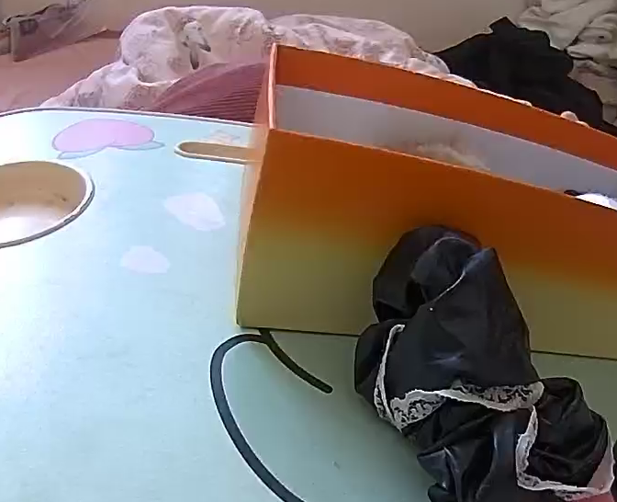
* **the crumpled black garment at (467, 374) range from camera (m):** 0.142
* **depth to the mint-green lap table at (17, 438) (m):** 0.138
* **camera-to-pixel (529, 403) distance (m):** 0.140
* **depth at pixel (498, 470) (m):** 0.130
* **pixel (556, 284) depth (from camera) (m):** 0.202
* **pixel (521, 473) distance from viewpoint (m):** 0.132
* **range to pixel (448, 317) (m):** 0.153
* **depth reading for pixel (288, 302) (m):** 0.196
